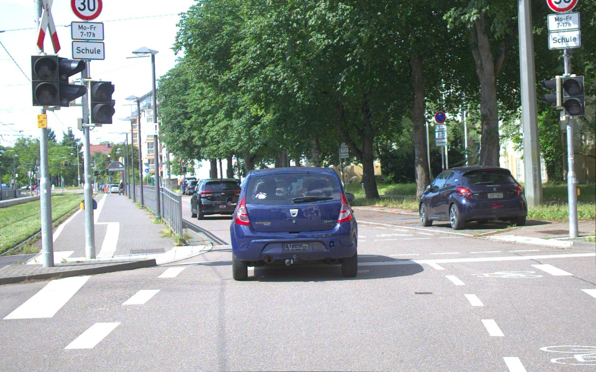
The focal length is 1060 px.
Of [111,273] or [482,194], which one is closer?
[111,273]

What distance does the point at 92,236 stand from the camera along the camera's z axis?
23918 mm

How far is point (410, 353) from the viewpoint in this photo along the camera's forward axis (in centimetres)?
881

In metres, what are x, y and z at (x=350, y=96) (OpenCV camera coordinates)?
(2.46, -3.82, 47.75)

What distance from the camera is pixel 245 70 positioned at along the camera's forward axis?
140 ft

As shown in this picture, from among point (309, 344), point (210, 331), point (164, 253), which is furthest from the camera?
point (164, 253)

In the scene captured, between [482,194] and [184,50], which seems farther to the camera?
[184,50]

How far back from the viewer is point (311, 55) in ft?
132

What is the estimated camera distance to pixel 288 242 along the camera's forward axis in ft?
44.6

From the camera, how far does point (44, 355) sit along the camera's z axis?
8943 mm

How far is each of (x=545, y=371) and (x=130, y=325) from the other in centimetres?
432

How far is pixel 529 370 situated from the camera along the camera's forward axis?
8101mm

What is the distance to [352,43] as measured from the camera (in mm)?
36920

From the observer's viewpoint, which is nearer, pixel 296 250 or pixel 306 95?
pixel 296 250

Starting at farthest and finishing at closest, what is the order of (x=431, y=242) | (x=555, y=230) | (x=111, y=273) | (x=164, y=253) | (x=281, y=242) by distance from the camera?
(x=555, y=230), (x=431, y=242), (x=164, y=253), (x=111, y=273), (x=281, y=242)

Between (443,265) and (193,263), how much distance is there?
13.7 ft

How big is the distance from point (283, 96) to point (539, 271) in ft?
96.1

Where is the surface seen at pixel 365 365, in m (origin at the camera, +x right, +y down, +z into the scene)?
(0.54, 1.41, 8.25)

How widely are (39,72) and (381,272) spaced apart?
571cm

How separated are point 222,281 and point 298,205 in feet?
5.77

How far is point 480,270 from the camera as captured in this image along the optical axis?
1518 centimetres

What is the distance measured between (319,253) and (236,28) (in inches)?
1225

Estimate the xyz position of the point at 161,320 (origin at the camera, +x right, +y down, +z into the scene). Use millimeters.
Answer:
(-1359, 1385, 10742)
